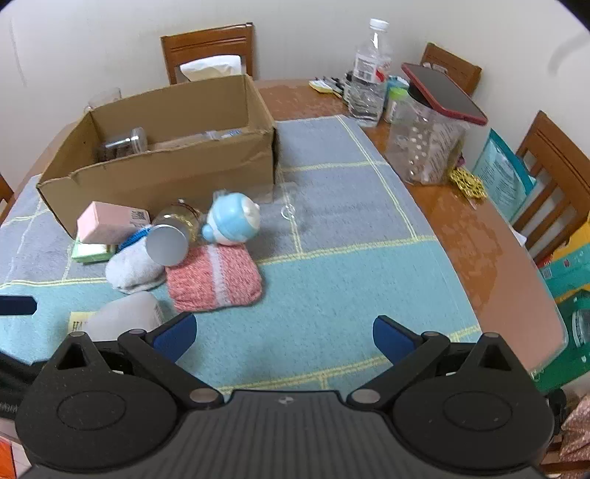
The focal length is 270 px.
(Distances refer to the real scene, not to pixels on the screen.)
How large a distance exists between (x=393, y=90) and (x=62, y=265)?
629mm

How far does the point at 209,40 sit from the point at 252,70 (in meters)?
0.23

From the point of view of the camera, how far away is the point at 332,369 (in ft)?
0.71

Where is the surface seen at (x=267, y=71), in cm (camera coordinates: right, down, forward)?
(-8.6, -81.4, 103.9)

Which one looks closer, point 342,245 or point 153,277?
point 153,277

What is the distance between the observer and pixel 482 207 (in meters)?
0.35

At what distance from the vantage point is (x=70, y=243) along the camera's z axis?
28.5 cm

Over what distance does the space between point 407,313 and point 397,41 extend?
4.436ft

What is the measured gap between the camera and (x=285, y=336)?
234 millimetres

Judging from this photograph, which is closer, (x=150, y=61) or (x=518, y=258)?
(x=518, y=258)

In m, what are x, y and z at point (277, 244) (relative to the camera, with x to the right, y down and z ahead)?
(-0.010, -0.009, 0.295)

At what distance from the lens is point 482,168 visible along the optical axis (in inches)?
21.47

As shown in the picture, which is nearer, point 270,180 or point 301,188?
point 270,180

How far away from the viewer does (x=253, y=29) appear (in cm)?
86.2

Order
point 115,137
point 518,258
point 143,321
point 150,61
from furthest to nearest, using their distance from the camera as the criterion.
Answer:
point 150,61 > point 115,137 > point 518,258 > point 143,321

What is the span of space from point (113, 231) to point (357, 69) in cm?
44.8

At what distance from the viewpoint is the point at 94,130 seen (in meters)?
0.35

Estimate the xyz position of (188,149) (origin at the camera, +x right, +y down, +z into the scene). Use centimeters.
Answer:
(-9.4, -10.0, 24.0)

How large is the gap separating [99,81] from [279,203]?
1207 mm

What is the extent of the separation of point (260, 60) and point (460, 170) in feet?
3.33

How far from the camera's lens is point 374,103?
17.03 inches

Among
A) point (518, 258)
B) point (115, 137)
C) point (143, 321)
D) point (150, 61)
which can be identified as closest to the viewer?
point (143, 321)

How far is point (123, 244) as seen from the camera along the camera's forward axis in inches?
10.25
